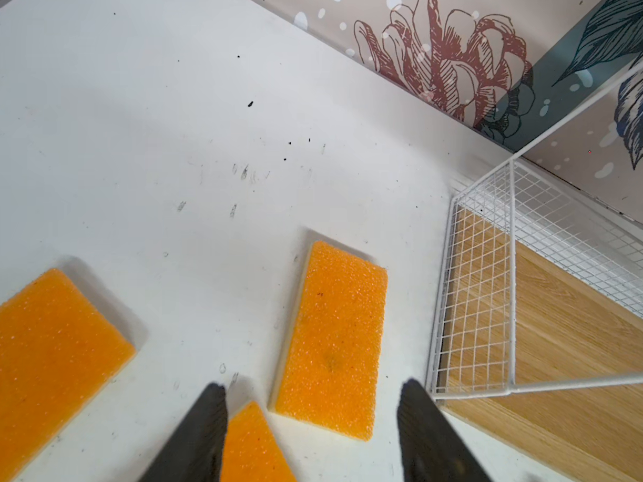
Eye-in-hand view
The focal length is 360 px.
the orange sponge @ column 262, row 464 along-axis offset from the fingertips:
0.06 metres
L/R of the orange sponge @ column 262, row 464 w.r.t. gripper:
left
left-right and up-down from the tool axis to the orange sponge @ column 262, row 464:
0.03 metres left, 0.14 metres down
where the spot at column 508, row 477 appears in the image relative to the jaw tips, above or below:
below
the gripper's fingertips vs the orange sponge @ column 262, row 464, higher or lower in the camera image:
higher
